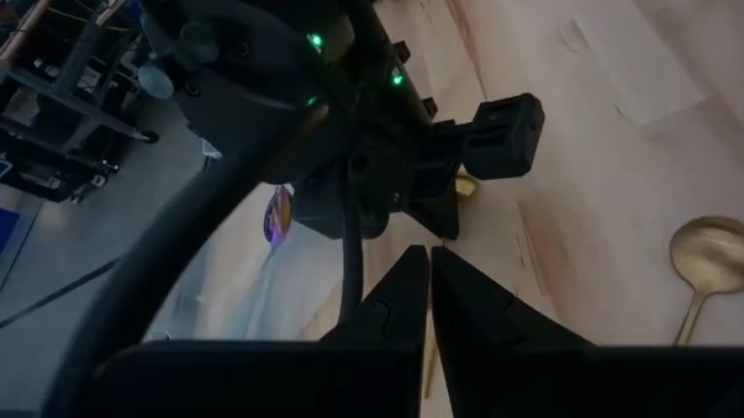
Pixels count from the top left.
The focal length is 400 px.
The off-center distance of the spoon at pixel (x=717, y=245) from the gripper centerline is 15.6 cm right.
The forward distance from the fingertips along the approach axis to the spoon at pixel (x=717, y=245) is 8.9 cm.
